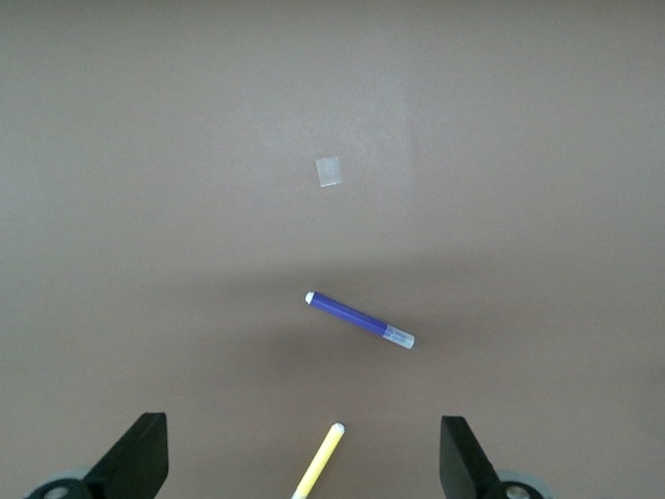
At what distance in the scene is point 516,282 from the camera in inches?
20.60

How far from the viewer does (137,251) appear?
528mm

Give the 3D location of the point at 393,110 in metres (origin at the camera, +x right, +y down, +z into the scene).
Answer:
(0.066, -0.152, 0.504)

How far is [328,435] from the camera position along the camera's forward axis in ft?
1.774

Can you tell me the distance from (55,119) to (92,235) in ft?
0.438

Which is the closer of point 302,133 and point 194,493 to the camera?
point 302,133

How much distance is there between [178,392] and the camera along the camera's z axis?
0.547 meters

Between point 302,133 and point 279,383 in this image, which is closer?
point 302,133

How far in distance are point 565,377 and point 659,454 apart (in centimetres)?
15.1

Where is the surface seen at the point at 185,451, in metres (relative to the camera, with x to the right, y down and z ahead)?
(-0.177, 0.244, 0.556)

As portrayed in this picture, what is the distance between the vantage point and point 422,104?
502 mm

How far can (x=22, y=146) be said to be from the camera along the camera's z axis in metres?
0.516

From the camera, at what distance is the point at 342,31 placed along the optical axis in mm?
495

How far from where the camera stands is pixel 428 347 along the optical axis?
0.534 meters

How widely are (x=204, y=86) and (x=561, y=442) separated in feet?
1.905

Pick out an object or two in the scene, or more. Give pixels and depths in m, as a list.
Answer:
- yellow pen (314, 470): 0.543 m

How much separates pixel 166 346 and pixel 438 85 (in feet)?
1.402
